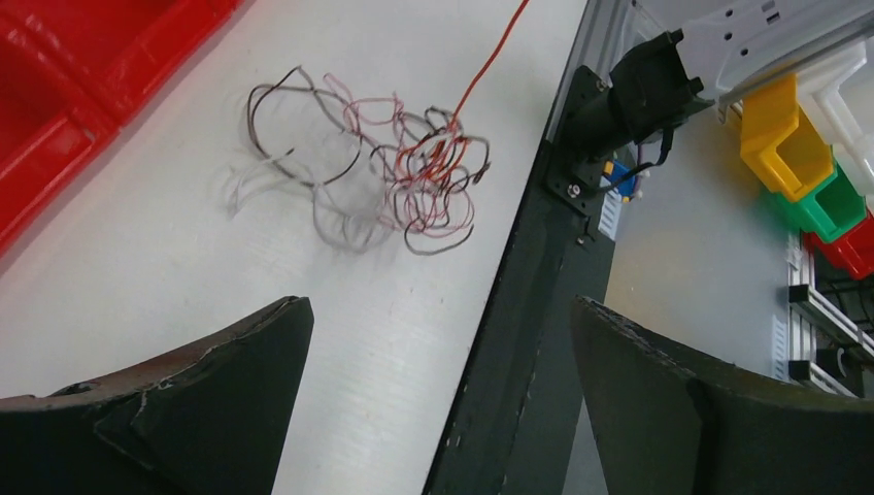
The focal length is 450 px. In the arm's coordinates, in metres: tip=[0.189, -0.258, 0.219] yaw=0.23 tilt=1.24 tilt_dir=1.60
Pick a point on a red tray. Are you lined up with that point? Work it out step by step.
Red tray: at (68, 118)
Where the gripper would land if it went straight down: (303, 352)
Gap right in the picture ≈ -0.148 m
Gap up in the picture ≈ 0.114 m
Picture right, in the arm's axes = (cos(yaw), sin(yaw)) = (cos(0.23), sin(0.23)) = (0.974, 0.228)
Picture up, in the arm's axes = (-sin(yaw), cos(yaw)) = (-0.228, 0.974)
Move = gap right × picture right + gap up × picture up = -0.148 × (0.974, 0.228) + 0.114 × (-0.228, 0.974) = (-0.170, 0.077) m
New position = tip + move = (0.189, -0.258) + (-0.170, 0.077) = (0.019, -0.181) m
Distance to move = √((-0.170)² + 0.077²) = 0.187 m
Lined up (within 0.02 m)? 0.187 ≥ 0.02, so no
